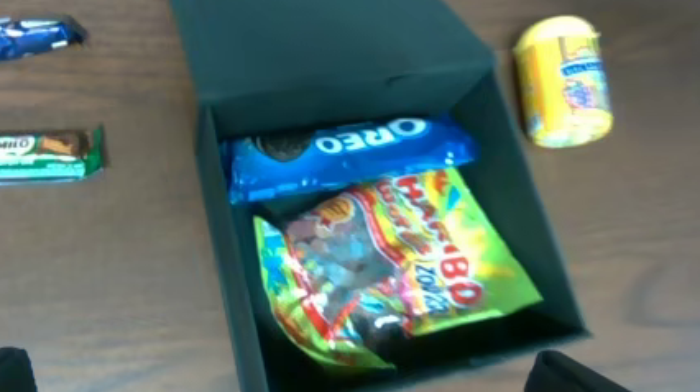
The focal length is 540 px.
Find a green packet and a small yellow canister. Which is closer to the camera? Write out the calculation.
Green packet: at (390, 264), depth ≈ 34.7 cm
Small yellow canister: at (569, 115), depth ≈ 38.5 cm
Compare the depths: 34.7 < 38.5
Closer: green packet
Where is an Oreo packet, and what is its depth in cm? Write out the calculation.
Location: (283, 164)
Opposite edges: (346, 127), (354, 182)
Size in the image = √((354 - 346)² + (182 - 127)²) = 56 px
True size ≈ 3.7 cm
Depth = focal length · true size / size in the image = 540 · 3.7 / 56 = 35.7 cm
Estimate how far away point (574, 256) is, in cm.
41.0
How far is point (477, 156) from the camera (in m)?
0.38
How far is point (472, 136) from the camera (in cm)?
38.0
